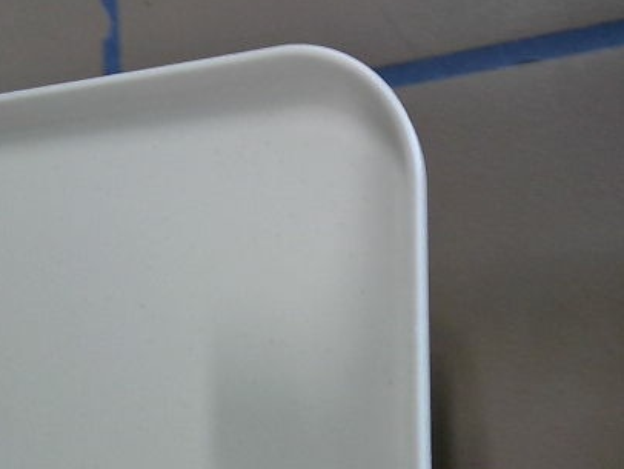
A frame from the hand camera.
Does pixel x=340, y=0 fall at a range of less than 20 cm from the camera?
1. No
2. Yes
1
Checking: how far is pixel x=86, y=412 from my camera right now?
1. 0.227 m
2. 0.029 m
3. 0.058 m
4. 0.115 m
1
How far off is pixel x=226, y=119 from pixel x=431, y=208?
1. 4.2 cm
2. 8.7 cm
2
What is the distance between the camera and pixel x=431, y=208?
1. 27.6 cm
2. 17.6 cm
1
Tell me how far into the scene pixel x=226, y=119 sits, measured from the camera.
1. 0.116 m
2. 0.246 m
2
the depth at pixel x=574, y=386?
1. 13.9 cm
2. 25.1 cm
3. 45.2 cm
2
